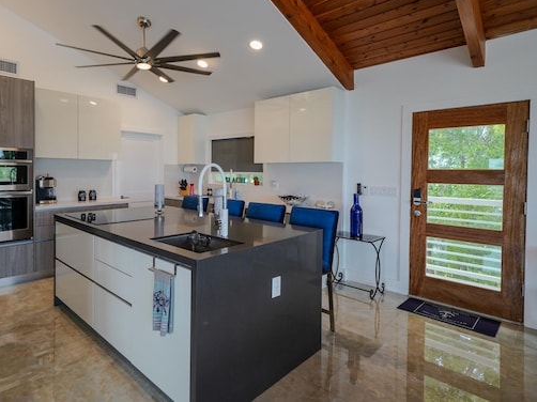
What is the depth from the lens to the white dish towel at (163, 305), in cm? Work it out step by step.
Edges: (161, 269), (163, 336)
Real size parallel to the image plane ≈ 36.4 cm
Apparent size = √((163 - 161)² + (336 - 269)²) = 67 px
Focal length ≈ 330 px
Depth = focal length · real size / apparent size = 330 · 36.4 / 67 = 179.3 cm
